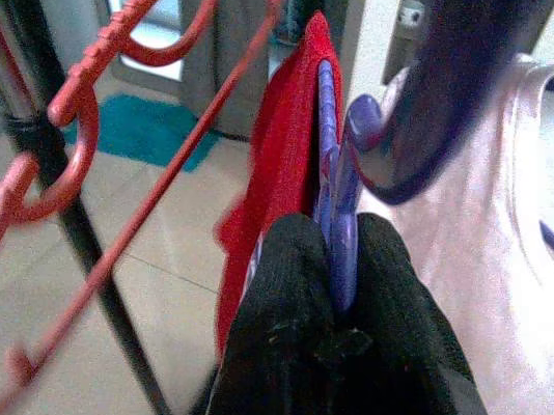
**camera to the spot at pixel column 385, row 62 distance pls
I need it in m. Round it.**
about 0.76 m

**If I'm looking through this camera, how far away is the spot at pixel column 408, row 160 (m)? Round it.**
about 0.07 m

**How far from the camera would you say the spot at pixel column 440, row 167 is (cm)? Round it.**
about 7 cm

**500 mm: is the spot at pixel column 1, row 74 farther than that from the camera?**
no

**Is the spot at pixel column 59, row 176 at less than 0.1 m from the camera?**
no

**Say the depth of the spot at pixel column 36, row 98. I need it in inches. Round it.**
about 10 in

